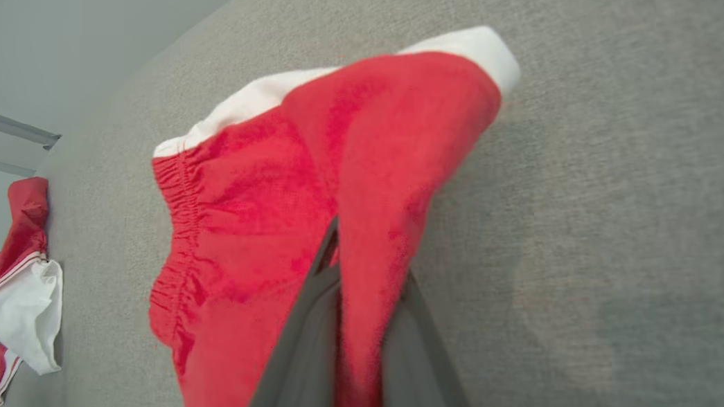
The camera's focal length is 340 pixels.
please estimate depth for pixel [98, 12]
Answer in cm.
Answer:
It's 60.9 cm away.
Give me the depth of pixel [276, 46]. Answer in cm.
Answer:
The depth is 24.2 cm.
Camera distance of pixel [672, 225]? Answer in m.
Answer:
About 0.114 m.
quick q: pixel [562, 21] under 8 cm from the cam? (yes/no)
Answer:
No
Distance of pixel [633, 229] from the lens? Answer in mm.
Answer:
The camera is 119 mm from pixel [633, 229].
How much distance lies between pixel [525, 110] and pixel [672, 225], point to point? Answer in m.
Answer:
roughly 0.065 m
